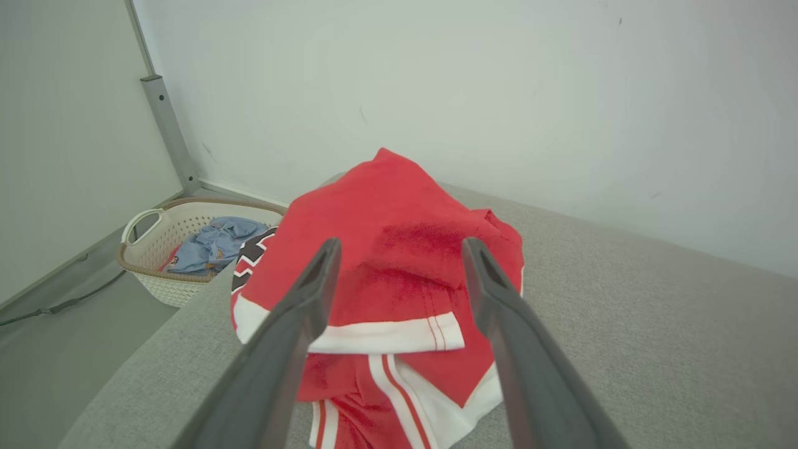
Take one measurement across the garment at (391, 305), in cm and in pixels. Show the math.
True size ≈ 19.2 cm
Endpoints: (314, 190), (474, 428)
Apparent size = √((474 − 314)² + (428 − 190)²) = 287 px
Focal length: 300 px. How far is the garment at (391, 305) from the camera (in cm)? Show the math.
Distance from the camera = focal length × true size / apparent size = 300 × 19.2 / 287 = 20.1 cm
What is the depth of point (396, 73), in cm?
54.3
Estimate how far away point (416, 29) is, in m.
0.494
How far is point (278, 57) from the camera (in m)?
0.593
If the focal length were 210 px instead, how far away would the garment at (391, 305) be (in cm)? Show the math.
Distance from the camera = focal length × true size / apparent size = 210 × 19.2 / 287 = 14.0 cm
